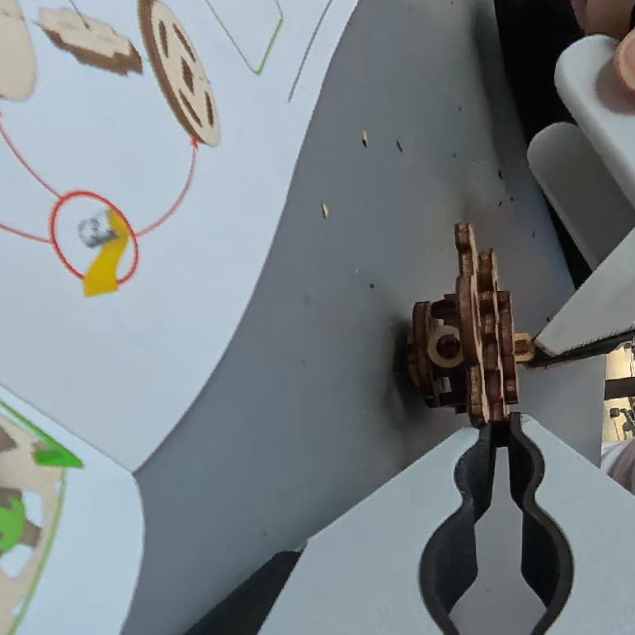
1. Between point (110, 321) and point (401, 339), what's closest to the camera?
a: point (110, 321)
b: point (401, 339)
a
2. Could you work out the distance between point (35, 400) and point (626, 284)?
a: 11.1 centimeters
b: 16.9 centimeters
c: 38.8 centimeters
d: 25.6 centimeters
a
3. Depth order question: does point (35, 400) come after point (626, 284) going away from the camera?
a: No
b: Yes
a
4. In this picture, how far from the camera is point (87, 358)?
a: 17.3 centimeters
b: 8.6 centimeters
b
